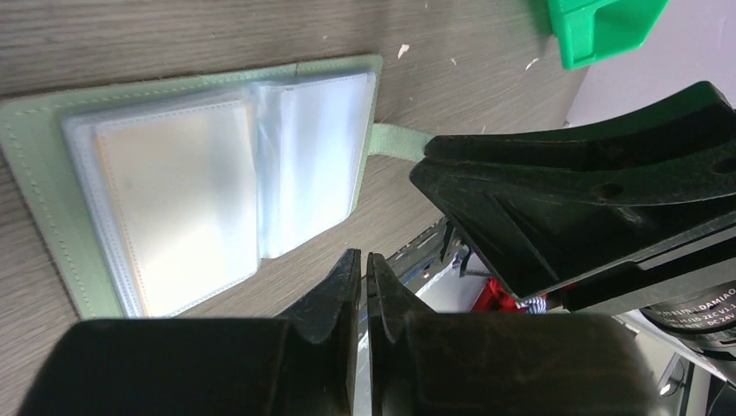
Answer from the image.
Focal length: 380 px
1. From the camera, how far is the spot at column 678, row 219 (inches)? Leave out the unit.
5.1
2. At what distance from the camera does the spot at column 666, row 182 appear (inches)? Leave out the unit.
5.0
3. Which would the camera see as farther away: the spot at column 693, row 257 or the spot at column 653, row 113?
spot at column 653, row 113
4. Estimate how far from the lens the spot at column 692, row 105 is. Answer in inches. Leave out the unit.
5.8
5. What's the range from the camera to the spot at column 156, row 273 (inches)? Leave out the unit.
6.0
6. From this vantage point, how far off is the spot at column 59, row 297 (inches)? Leave out the unit.
5.3
7. what's the real distance the spot at column 666, row 182 to the spot at column 653, row 113
Answer in inches. Leave out the unit.
1.8
